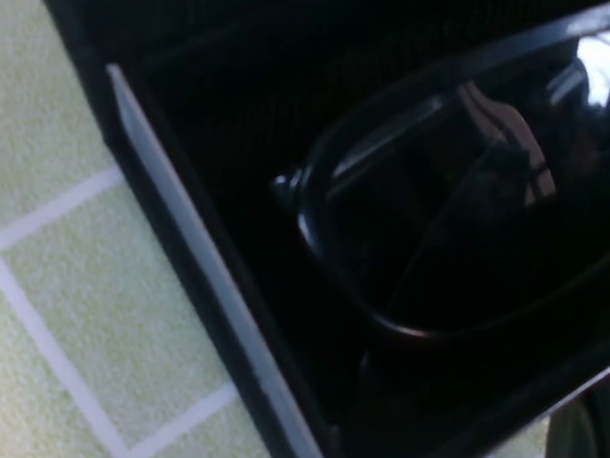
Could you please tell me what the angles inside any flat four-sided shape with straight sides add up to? 360 degrees
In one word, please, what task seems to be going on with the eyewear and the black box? Packing
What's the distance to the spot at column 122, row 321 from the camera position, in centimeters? 12.5
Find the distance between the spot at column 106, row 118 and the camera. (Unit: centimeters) 12.9
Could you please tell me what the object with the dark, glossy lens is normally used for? It looks like a pair of glasses, which are normally worn over the eyes to help with vision or to shade them from bright light.
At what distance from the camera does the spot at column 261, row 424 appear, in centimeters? 12.4
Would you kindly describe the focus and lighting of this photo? The photo is somewhat blurry, with a very dark middle and brighter areas at the left.
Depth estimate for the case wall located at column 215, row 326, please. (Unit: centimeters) 12.6
